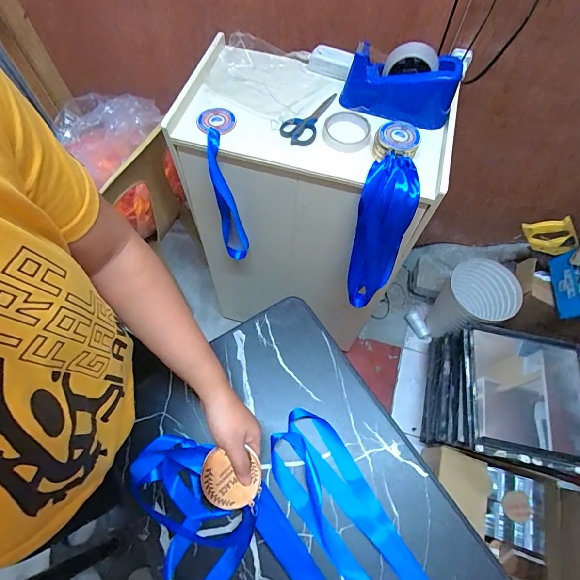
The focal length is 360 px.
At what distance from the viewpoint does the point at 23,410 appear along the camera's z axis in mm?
266

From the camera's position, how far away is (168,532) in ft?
1.687

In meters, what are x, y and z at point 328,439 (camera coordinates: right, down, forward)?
(0.060, 0.234, 0.564)

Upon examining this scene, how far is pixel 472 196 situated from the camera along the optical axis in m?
1.302

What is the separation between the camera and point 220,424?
449mm

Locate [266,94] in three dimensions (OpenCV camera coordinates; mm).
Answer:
(-49, -416, 768)

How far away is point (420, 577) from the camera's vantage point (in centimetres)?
49.0

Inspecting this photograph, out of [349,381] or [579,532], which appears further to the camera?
[579,532]

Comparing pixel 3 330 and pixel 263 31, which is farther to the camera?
pixel 263 31

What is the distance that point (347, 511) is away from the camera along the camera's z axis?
512mm

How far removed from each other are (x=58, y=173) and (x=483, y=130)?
113.6cm

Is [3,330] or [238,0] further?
[238,0]

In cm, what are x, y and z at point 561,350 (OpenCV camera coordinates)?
(84.4, 18.9, 112.1)

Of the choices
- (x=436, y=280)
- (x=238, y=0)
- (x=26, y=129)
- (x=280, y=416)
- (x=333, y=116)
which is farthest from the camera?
(x=436, y=280)

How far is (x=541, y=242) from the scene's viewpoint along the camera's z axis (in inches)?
44.90

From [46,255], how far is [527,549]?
1337 millimetres

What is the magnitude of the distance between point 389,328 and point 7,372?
132.1cm

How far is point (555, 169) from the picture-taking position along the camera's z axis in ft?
3.781

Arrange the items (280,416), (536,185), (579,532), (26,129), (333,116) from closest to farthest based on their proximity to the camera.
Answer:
(26,129) < (280,416) < (333,116) < (579,532) < (536,185)

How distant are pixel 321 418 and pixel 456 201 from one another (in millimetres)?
1085

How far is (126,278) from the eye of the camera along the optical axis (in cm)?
41.4

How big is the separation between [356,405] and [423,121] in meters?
0.592

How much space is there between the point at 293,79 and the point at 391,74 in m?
0.209
